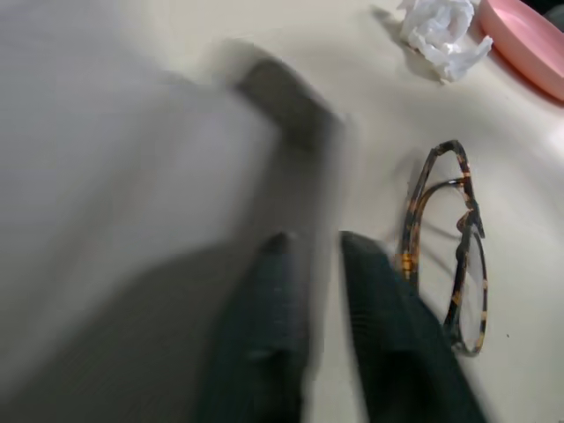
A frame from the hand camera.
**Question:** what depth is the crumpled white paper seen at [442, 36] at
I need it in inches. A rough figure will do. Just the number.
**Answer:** 11

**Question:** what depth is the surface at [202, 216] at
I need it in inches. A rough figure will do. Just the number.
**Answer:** 5

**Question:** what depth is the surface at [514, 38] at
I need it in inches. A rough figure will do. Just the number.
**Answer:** 14

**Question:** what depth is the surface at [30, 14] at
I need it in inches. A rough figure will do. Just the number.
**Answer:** 5

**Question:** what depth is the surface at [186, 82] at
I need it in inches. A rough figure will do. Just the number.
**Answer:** 6

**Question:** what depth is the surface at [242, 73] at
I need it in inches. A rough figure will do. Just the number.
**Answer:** 7

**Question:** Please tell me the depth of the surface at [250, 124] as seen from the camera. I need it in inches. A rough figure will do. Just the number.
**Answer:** 6

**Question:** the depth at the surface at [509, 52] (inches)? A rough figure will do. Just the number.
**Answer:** 14

